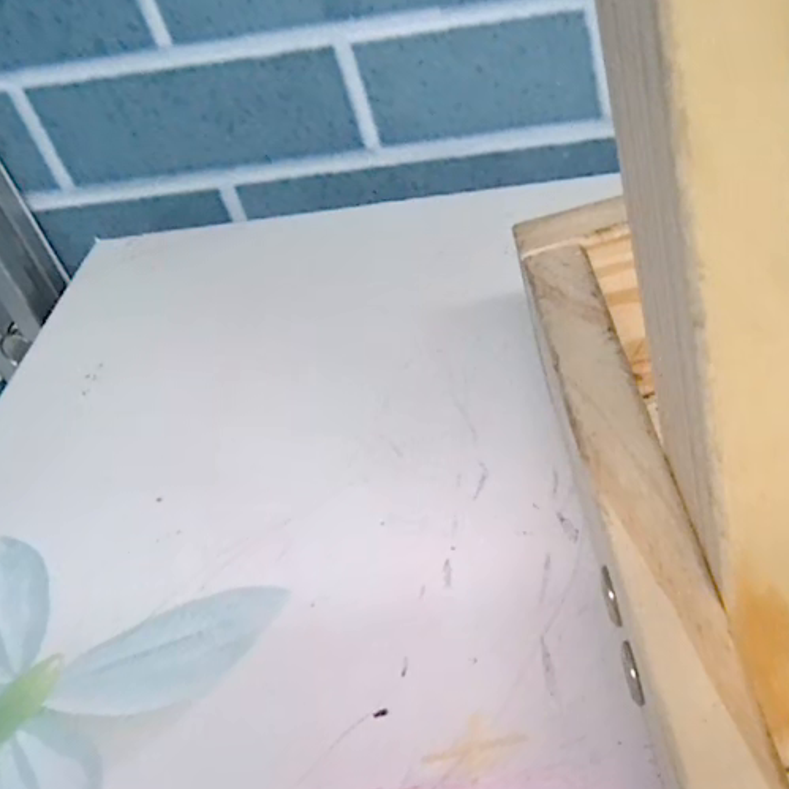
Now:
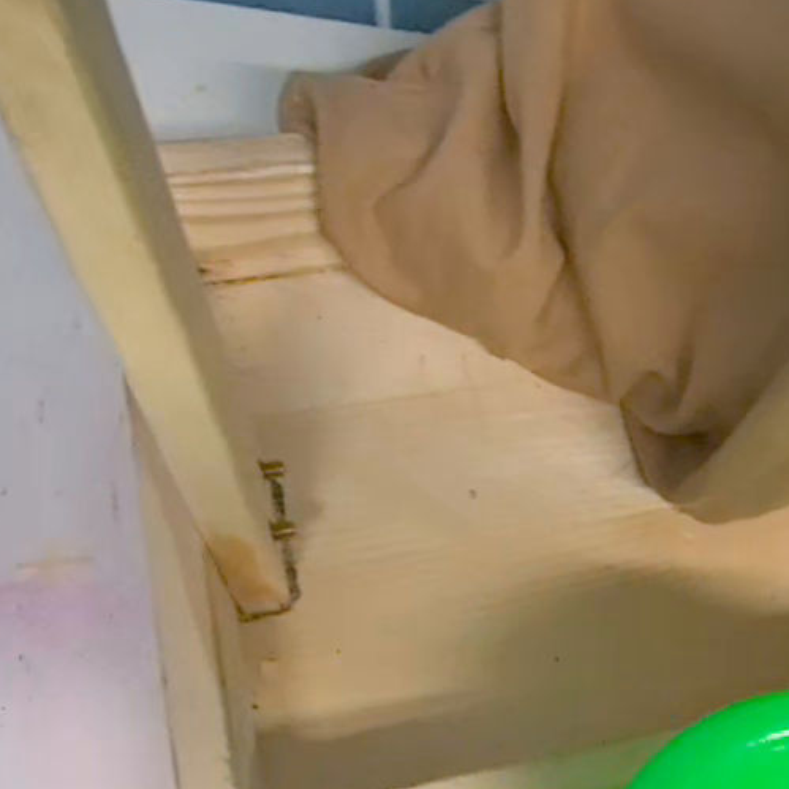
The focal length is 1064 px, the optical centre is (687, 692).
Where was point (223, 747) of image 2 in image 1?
out of view
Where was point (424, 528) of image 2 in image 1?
out of view
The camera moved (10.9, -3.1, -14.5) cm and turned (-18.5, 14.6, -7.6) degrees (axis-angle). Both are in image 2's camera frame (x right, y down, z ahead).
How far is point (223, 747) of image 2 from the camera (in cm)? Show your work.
In image 1: out of view, so can't triangulate
Depth by eye ≈ 29.3 cm
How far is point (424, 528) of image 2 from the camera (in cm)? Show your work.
In image 1: out of view, so can't triangulate
Depth by eye ≈ 37.5 cm
